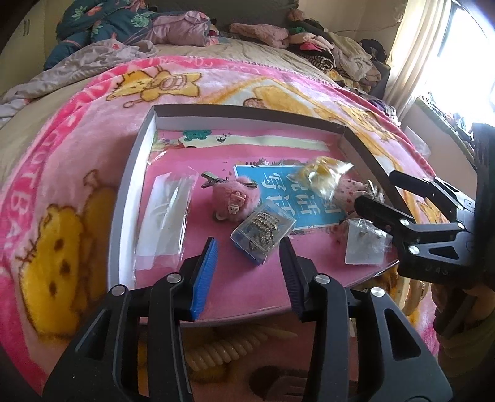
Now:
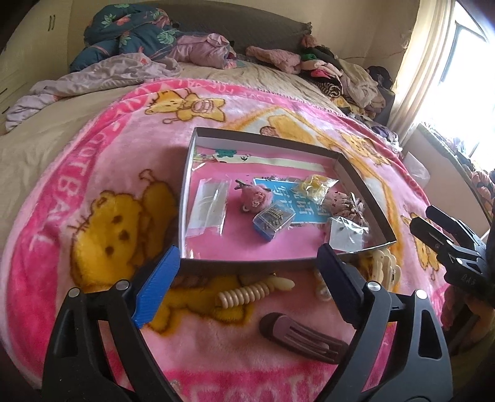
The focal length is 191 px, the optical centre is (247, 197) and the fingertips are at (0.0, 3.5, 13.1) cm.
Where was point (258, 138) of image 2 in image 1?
[240, 111]
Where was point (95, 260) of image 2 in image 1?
[40, 302]
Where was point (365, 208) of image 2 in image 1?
[385, 200]
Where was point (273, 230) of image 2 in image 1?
[263, 252]
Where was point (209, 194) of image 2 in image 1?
[165, 200]
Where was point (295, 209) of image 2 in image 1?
[295, 209]
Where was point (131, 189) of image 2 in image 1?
[75, 200]
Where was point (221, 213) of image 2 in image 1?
[178, 231]
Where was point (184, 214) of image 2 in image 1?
[129, 234]
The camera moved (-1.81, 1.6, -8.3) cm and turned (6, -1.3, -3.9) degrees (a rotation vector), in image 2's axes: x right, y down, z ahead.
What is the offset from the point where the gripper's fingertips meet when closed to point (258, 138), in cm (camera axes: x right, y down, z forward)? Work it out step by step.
In image 1: (240, 111)
Lens distortion: small
Corrected for the turn = (240, 111) rotated by (-6, 1.3, 3.9) degrees = (249, 134)
Shift in x = 249 - 258 = -9 px, too small to triangulate
Estimated depth ≈ 32.6 cm
Right of the camera ≈ 2.0 cm
Down from the camera ≈ -10.4 cm
Offset = (right, down, depth) - fingertips = (2.0, -10.4, 32.6) - (0.0, 3.5, 13.1) = (2.0, -13.9, 19.5) cm
Is that point where the fingertips would close? no
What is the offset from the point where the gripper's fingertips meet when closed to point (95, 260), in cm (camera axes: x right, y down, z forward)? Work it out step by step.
In image 1: (40, 302)
Lens distortion: too large to triangulate
Estimated depth ≈ 13.9 cm
Right of the camera ≈ -15.3 cm
Down from the camera ≈ 6.4 cm
Offset = (right, down, depth) - fingertips = (-15.3, 6.4, 13.9) - (0.0, 3.5, 13.1) = (-15.3, 2.9, 0.8) cm
Is that point where the fingertips would close? no
